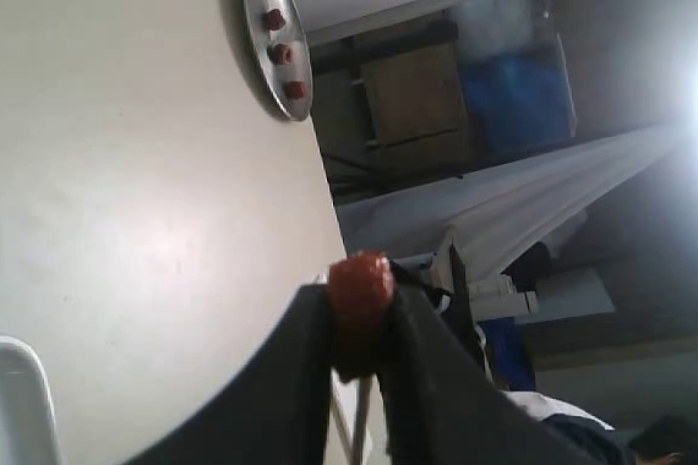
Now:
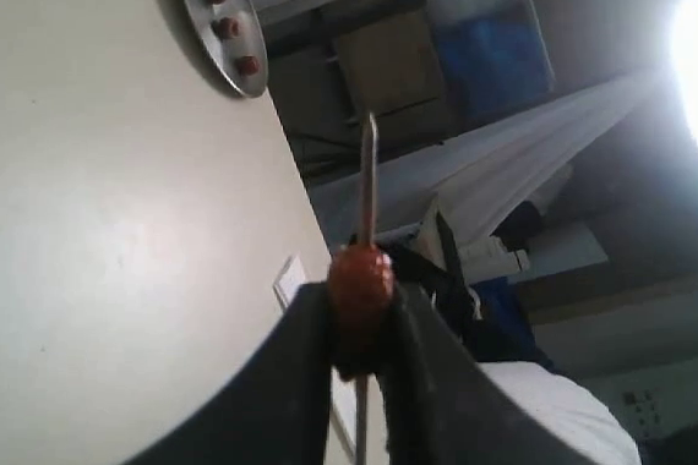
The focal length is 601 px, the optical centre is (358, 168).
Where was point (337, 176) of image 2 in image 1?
[354, 199]
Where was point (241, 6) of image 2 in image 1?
[295, 35]
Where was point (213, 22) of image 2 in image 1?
[269, 47]
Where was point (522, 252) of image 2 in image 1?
[531, 294]
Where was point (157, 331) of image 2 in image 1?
[203, 335]
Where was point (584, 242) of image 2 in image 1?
[593, 290]
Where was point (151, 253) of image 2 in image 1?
[203, 262]
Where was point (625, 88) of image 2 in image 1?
[649, 139]
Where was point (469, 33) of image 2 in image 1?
[495, 69]
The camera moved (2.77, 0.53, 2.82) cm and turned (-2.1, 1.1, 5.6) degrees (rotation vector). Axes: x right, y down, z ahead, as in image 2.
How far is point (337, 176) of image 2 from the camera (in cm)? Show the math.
Match in image 1: (354, 199)
Lens distortion: small
Corrected for the turn = (354, 199) rotated by (2.1, -1.1, -5.6) degrees = (344, 178)
Parallax in x = 344 − 337 = 7 px, too small to triangulate
Estimated depth ≈ 240.1 cm
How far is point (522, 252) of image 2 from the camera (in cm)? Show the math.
Match in image 1: (531, 294)
Lens distortion: small
Corrected for the turn = (531, 294) rotated by (2.1, -1.1, -5.6) degrees = (528, 254)
Parallax in x = 528 − 522 = 6 px, too small to triangulate
Estimated depth ≈ 197.7 cm
